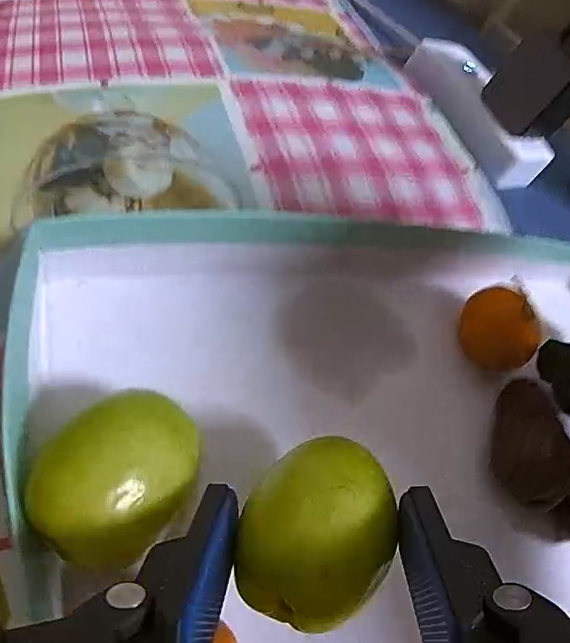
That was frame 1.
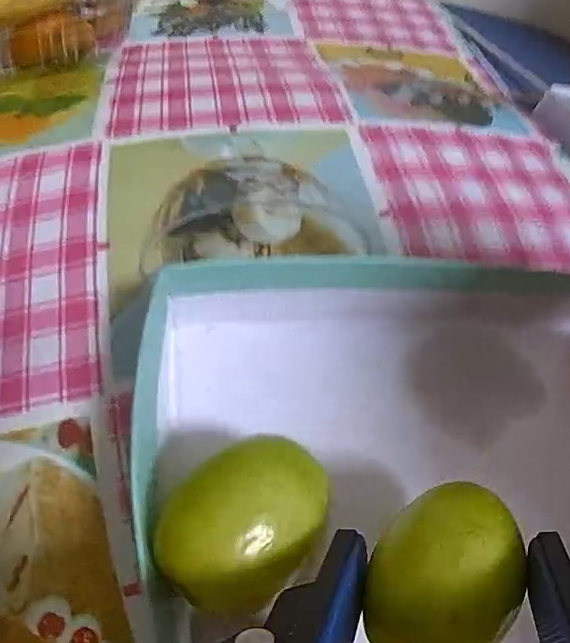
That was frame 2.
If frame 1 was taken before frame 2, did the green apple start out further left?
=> yes
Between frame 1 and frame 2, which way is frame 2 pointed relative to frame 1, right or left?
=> left
